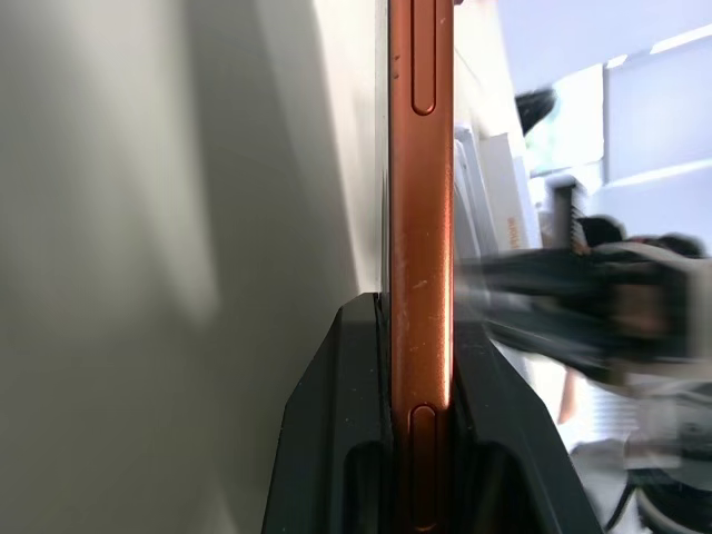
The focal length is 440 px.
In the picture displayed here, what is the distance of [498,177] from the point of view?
387 millimetres

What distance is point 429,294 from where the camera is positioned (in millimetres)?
62

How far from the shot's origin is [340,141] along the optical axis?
0.16 m

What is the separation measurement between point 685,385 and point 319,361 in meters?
0.15

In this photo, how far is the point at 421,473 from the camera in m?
0.06

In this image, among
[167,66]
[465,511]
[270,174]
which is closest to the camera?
[465,511]

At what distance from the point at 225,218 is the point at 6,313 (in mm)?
45

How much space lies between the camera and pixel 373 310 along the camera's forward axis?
0.08 meters

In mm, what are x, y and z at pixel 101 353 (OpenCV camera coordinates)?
(-42, 13, 70)

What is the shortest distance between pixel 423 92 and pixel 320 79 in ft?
0.32

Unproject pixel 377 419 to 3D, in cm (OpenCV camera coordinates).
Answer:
(0.2, 2.0, 5.9)

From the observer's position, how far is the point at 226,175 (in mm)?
101

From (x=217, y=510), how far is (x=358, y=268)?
3.51 inches

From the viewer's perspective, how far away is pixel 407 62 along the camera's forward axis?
2.60 inches

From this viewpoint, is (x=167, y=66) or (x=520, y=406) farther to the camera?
(x=167, y=66)

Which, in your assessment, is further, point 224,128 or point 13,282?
point 224,128

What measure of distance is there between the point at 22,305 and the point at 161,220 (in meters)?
0.03

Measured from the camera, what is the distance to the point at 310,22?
152mm

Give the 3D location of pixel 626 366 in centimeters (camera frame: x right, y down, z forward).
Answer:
(9.7, 3.5, 15.8)

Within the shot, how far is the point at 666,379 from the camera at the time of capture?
0.508 feet

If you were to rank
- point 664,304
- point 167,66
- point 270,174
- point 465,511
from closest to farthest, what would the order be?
point 465,511 → point 167,66 → point 270,174 → point 664,304

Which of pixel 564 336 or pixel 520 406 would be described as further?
pixel 564 336

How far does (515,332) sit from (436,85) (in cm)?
12.6
